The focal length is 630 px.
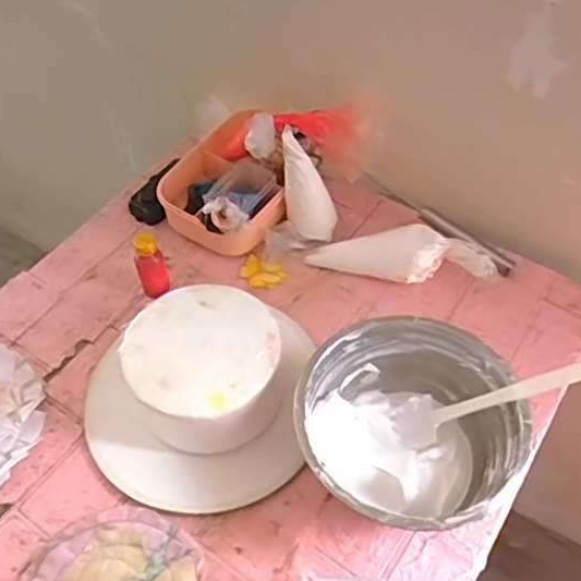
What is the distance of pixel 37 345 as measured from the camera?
69.4 cm

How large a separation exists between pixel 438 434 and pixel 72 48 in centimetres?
86.2

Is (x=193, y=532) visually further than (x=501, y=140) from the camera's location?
No

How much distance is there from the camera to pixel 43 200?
1615mm

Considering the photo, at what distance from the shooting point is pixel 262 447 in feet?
2.004

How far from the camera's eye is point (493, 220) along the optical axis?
762 millimetres

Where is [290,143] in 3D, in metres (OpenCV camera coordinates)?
(0.000, -0.164, 0.700)

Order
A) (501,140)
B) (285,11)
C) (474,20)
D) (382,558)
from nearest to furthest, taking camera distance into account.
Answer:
(382,558) → (474,20) → (501,140) → (285,11)

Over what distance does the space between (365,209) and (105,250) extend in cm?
33.5

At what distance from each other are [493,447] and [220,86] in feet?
2.123

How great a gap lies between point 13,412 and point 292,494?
296mm

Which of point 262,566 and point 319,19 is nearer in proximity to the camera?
point 262,566

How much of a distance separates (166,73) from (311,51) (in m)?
0.295

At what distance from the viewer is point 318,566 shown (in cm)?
54.7

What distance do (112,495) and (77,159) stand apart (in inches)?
36.21

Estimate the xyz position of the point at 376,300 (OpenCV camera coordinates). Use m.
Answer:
(0.100, 0.011, 0.727)

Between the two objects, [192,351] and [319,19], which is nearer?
[192,351]

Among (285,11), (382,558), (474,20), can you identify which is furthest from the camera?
(285,11)

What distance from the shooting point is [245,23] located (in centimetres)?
82.6

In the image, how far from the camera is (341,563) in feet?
1.801

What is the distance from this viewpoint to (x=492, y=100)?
65.3 cm

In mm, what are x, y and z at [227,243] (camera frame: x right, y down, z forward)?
(-77, -57, 764)

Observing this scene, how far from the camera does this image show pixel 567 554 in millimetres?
1196
